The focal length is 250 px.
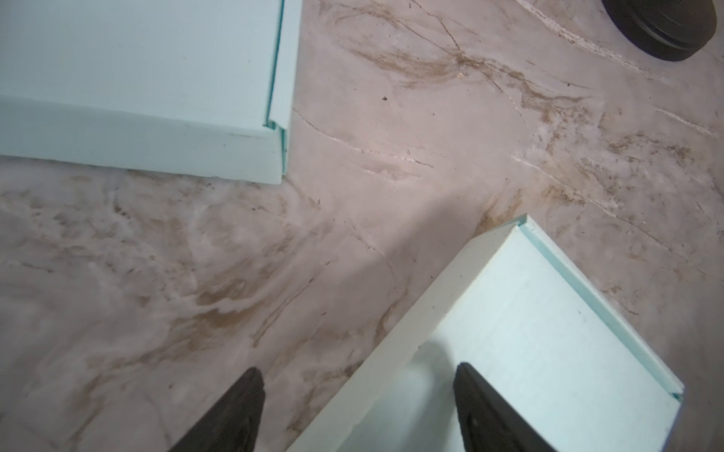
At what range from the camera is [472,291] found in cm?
10.7

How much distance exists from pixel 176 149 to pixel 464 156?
0.164 meters

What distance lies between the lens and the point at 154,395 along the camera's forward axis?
0.113 m

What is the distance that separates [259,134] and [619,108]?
0.284 m

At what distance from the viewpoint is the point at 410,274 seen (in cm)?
14.7

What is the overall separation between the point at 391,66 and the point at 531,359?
0.181 meters

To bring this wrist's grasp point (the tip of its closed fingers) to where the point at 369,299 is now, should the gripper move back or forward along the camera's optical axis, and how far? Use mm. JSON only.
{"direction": "forward", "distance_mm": 46}

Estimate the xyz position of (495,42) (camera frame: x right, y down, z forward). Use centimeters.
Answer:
(11.0, -14.4, 20.1)

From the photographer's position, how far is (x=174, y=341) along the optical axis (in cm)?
11.9

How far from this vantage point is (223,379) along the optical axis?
11.9 cm

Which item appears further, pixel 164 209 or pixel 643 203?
pixel 643 203

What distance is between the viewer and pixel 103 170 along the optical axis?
13.0 centimetres

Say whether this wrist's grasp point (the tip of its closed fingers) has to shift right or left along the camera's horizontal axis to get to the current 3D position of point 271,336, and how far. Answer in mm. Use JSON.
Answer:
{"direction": "left", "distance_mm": 42}

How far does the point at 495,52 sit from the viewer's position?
0.652 ft

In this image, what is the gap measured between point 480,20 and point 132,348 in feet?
0.996

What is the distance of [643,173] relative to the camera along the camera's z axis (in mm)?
198

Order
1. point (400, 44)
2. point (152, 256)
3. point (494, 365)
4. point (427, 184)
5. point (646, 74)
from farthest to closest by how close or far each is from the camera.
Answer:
point (646, 74) → point (400, 44) → point (427, 184) → point (152, 256) → point (494, 365)

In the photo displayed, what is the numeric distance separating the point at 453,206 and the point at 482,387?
0.106 meters

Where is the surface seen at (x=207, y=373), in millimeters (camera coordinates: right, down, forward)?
(-70, 59, 119)

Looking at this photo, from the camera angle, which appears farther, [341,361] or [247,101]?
[341,361]

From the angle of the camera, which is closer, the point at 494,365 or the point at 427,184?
the point at 494,365

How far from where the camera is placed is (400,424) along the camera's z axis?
0.092 metres

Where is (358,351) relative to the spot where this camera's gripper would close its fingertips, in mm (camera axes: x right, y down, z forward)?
(1, 5, 39)

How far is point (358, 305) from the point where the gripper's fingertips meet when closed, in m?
0.047

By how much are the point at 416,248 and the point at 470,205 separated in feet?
0.156

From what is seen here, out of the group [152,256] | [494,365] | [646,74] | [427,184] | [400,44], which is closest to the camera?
[494,365]

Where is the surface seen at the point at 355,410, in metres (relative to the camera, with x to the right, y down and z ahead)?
(0.000, 0.062, 0.098)
